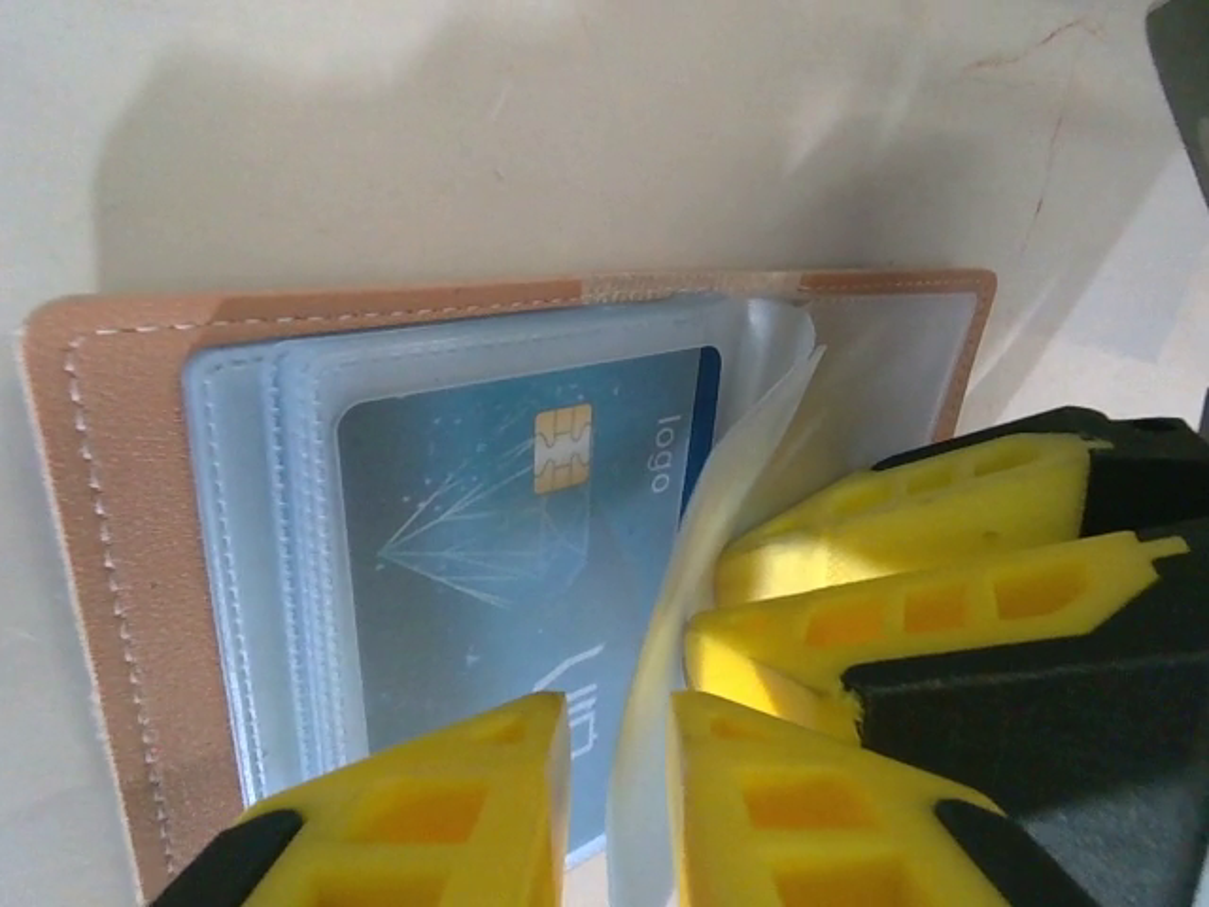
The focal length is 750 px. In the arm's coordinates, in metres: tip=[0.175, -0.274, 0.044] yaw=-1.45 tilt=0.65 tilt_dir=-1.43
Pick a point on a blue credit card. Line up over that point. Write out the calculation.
Blue credit card: pixel (493, 569)
Where the gripper would land: (539, 652)
Offset right in the image ≈ -0.006 m
Offset up in the image ≈ 0.017 m
Image right, in the arm's axes = (cos(yaw), sin(yaw)) = (cos(-1.45), sin(-1.45)) = (0.121, -0.993)
Image up, in the arm's axes = (-sin(yaw), cos(yaw)) = (0.993, 0.121)
Move = offset right × image right + offset up × image up = -0.006 × (0.121, -0.993) + 0.017 × (0.993, 0.121) = (0.016, 0.008) m
New position = tip + move = (0.175, -0.274) + (0.016, 0.008) = (0.191, -0.266) m
Distance to move = √(0.016² + 0.008²) = 0.018 m
Lined up before moving (within 0.02 m)? 0.018 < 0.02, so yes
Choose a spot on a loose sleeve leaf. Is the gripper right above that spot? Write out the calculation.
Loose sleeve leaf: pixel (728, 475)
Where the gripper would land: (539, 652)
Offset right in the image ≈ 0.038 m
Offset up in the image ≈ 0.016 m
Image right, in the arm's axes = (cos(yaw), sin(yaw)) = (cos(-1.45), sin(-1.45)) = (0.121, -0.993)
Image up, in the arm's axes = (-sin(yaw), cos(yaw)) = (0.993, 0.121)
Move = offset right × image right + offset up × image up = 0.038 × (0.121, -0.993) + 0.016 × (0.993, 0.121) = (0.020, -0.036) m
New position = tip + move = (0.175, -0.274) + (0.020, -0.036) = (0.195, -0.310) m
Distance to move = √(0.020² + (-0.036)²) = 0.041 m
Lined up (within 0.02 m)? 0.041 ≥ 0.02, so no
